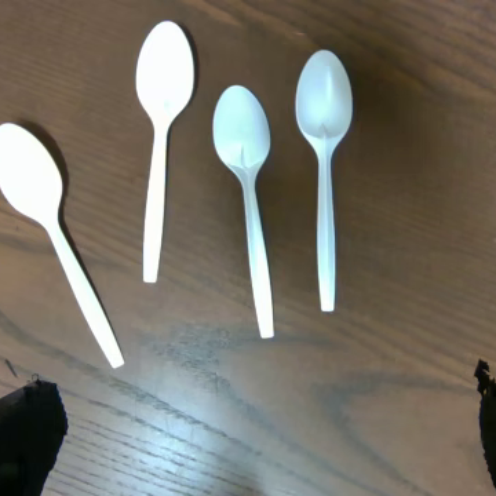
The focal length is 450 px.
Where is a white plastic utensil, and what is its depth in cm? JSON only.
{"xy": [240, 126], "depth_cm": 29.4}
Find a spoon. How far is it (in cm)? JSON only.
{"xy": [25, 170], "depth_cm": 28.3}
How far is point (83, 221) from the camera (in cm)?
29.0
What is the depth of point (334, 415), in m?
0.287
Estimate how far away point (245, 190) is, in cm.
29.3
